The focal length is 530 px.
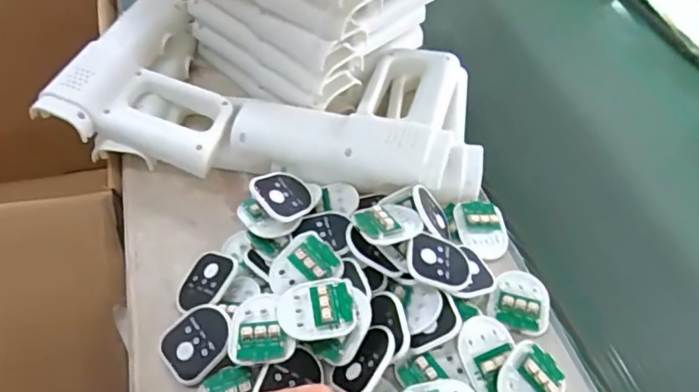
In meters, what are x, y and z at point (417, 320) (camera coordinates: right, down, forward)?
(0.054, 0.098, 0.419)

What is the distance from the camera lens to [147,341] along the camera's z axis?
0.426 m

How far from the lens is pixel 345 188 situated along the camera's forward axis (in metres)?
0.508

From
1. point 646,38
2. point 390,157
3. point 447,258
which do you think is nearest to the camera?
point 447,258

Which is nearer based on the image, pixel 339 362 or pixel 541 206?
pixel 339 362

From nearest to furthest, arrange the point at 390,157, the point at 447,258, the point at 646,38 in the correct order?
the point at 447,258 < the point at 390,157 < the point at 646,38

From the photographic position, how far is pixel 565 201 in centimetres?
79.9

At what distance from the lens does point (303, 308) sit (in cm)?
40.5

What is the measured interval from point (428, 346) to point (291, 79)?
0.295 meters

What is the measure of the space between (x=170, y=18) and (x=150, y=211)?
21.9 cm

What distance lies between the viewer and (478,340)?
16.37 inches

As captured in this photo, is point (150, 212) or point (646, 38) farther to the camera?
point (646, 38)

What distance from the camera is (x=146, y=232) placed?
1.626 ft

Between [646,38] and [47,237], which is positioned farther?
[646,38]

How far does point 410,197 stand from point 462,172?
7.2 centimetres

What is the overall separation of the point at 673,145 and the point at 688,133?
24 millimetres

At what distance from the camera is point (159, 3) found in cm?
58.6

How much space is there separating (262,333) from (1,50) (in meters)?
0.804

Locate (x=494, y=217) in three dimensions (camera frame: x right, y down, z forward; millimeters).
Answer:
(134, 20, 493)

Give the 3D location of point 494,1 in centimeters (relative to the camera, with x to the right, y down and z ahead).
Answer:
(29.3, -39.6, 108.1)

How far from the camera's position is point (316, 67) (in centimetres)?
50.6

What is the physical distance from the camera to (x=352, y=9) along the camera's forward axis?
477 millimetres

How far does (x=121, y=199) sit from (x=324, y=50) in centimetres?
25.0
